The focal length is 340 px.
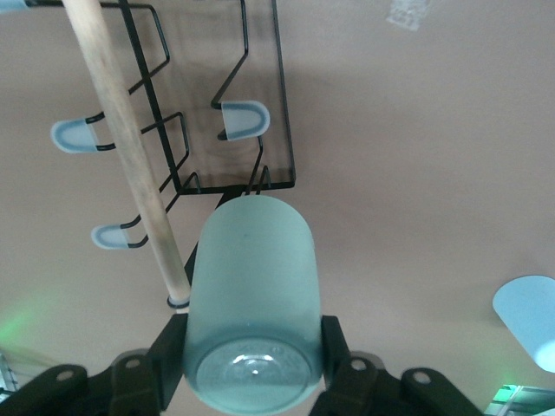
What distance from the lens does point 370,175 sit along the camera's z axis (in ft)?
1.15

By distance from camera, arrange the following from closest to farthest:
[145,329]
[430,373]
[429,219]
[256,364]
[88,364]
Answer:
[430,373] → [256,364] → [429,219] → [145,329] → [88,364]

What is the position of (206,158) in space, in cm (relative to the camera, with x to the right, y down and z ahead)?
(-7.7, -5.4, 35.7)

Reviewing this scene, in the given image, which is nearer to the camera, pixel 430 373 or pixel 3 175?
pixel 430 373

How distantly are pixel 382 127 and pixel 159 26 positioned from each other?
0.22 m

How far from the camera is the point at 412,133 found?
12.71 inches

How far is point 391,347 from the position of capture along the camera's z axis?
0.48 metres

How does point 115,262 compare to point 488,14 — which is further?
point 115,262

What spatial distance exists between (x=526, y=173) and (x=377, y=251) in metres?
0.17

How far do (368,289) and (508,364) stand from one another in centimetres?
25.0

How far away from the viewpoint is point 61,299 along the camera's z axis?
1.635 ft

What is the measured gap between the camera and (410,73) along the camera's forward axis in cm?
29.6

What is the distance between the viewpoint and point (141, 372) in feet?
0.36

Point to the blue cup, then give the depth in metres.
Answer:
[531,319], 0.363 metres

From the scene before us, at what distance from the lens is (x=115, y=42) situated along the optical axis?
0.31m

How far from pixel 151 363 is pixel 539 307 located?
419 mm

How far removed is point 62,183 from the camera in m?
0.39

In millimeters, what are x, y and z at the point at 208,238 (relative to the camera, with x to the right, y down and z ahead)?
(-36, 15, 172)
